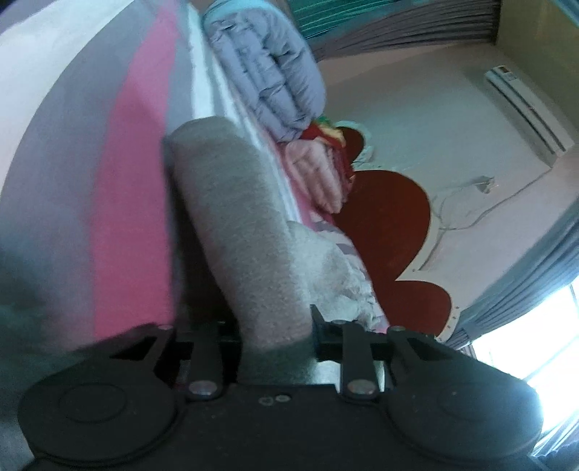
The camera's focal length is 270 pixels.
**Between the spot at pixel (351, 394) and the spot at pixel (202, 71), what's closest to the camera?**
the spot at pixel (351, 394)

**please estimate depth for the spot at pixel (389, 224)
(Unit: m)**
roughly 1.31 metres

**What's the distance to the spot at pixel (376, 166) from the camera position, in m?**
roughly 1.44 metres

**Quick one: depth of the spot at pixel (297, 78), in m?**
roughly 0.75 metres

